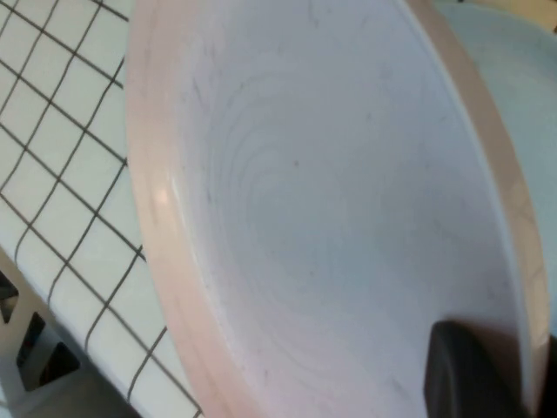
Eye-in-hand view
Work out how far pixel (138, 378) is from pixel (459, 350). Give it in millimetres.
Just about 327mm.

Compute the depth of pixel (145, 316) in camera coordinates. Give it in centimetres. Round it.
Roughly 39cm.

